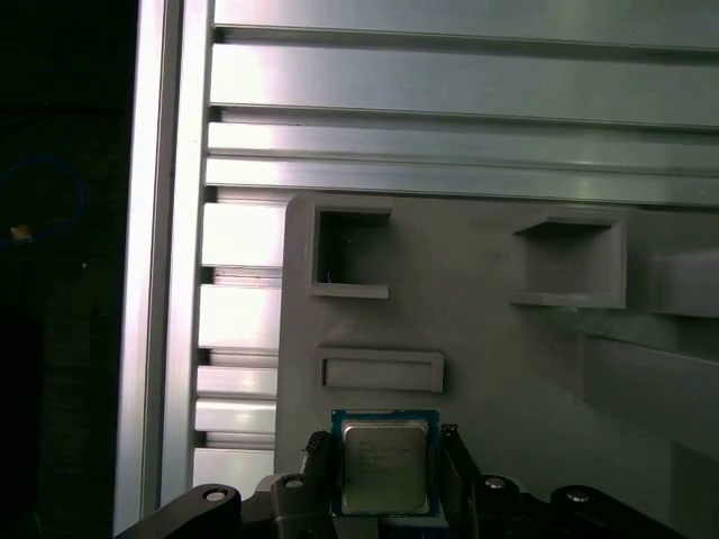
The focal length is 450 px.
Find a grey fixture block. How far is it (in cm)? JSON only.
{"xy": [345, 367], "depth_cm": 20.1}
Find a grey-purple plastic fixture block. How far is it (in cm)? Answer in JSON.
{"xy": [573, 247], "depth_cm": 20.3}
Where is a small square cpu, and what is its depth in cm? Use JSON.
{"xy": [390, 446], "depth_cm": 14.4}
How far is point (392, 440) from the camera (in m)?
0.14
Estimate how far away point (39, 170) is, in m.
1.07
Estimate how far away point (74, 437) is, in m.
1.05
